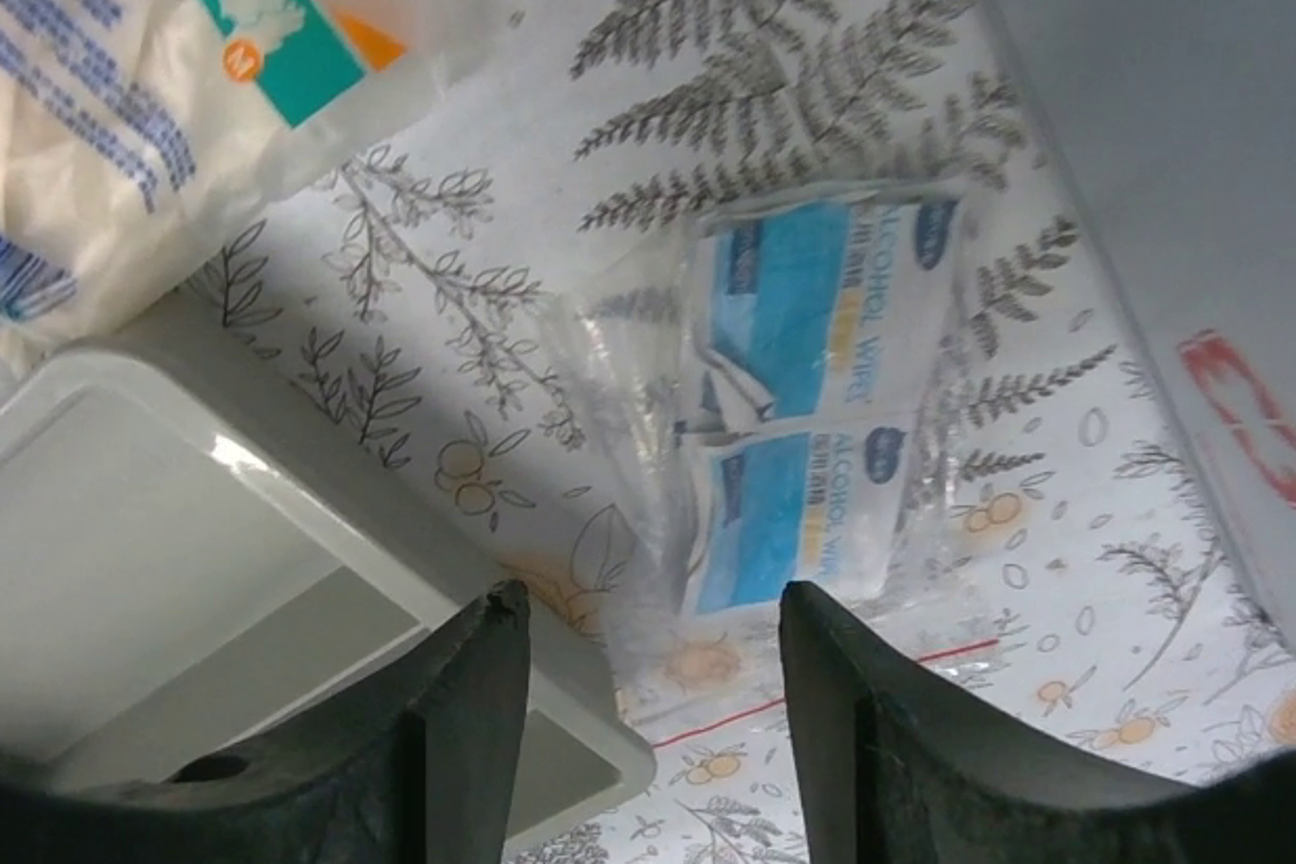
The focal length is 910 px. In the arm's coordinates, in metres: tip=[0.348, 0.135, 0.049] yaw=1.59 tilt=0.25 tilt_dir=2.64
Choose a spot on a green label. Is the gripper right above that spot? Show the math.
Green label: at (288, 55)
Spot straight below the gripper: (625, 434)
Offset right in the image ~ -0.046 m
Offset up in the image ~ 0.078 m
Image right, in the arm's axes = (cos(yaw), sin(yaw)) = (cos(1.59), sin(1.59)) = (-0.019, 1.000)
Image up, in the arm's axes = (-sin(yaw), cos(yaw)) = (-1.000, -0.019)
Move = offset right * image right + offset up * image up = -0.046 * (-0.019, 1.000) + 0.078 * (-1.000, -0.019) = (-0.077, -0.047) m
New position = tip + move = (0.348, 0.135) + (-0.077, -0.047) = (0.271, 0.088) m
Length of the move = sqrt((-0.077)**2 + (-0.047)**2) = 0.090 m
Lined up (within 0.02 m)? 0.090 >= 0.02, so no
